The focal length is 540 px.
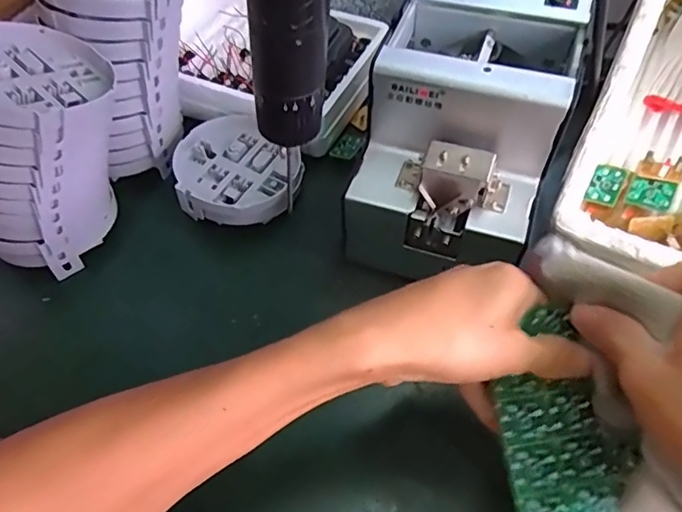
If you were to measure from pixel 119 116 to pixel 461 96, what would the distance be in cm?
25.5

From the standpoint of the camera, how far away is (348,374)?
23.8cm

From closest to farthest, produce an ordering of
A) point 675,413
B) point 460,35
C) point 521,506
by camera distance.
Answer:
point 675,413, point 521,506, point 460,35

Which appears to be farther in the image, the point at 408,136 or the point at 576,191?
the point at 408,136

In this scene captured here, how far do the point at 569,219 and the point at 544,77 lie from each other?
0.10m

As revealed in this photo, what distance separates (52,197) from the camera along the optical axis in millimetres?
350

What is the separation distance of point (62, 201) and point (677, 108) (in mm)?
448

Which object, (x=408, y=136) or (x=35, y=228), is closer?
(x=35, y=228)

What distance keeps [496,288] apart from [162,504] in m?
0.19

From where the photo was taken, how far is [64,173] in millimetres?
347

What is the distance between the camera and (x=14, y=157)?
0.32m

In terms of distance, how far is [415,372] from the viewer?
24.8 centimetres

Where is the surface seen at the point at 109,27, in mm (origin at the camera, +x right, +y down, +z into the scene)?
(-164, -160, 375)

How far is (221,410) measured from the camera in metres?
0.23

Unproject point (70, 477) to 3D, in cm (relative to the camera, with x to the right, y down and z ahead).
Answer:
(-11.1, 9.1, 21.2)

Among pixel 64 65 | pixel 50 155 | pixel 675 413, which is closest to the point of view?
pixel 675 413

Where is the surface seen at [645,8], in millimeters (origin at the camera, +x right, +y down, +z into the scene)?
(210, -170, 391)

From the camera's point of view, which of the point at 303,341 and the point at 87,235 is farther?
the point at 87,235

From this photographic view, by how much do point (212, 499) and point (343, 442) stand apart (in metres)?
0.10

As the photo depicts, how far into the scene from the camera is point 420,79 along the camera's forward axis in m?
0.35

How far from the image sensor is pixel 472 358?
0.826 feet

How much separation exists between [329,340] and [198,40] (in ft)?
1.37

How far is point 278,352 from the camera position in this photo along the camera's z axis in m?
0.24
